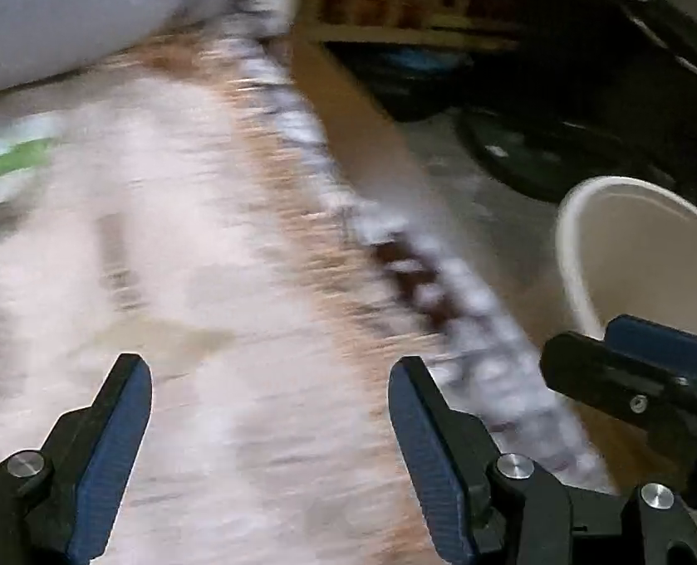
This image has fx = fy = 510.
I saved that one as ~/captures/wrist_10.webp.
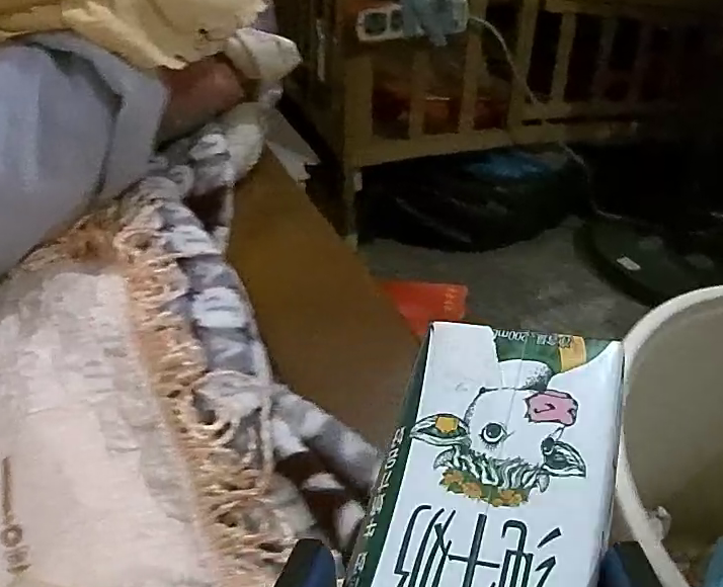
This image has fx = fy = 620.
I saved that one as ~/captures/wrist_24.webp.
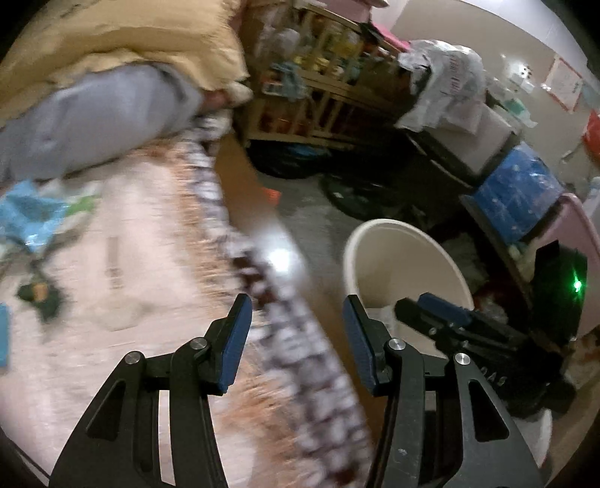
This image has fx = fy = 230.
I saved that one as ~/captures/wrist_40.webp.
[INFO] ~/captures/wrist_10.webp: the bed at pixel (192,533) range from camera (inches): 6.2
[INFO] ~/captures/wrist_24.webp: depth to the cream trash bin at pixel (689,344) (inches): 12.6
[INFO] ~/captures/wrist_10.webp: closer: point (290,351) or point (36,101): point (290,351)
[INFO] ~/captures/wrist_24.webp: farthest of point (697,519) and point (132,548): point (697,519)
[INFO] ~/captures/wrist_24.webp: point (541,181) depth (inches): 43.1
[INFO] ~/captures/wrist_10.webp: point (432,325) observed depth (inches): 9.3
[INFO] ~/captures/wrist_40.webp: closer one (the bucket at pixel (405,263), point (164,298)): point (164,298)
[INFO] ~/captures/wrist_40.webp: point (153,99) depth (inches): 8.4
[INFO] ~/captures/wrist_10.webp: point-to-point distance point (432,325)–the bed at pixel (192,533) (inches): 5.4
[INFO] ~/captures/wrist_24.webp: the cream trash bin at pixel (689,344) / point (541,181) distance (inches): 32.3
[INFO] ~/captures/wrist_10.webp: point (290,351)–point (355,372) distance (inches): 1.1
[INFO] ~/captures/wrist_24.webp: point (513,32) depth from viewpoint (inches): 37.1
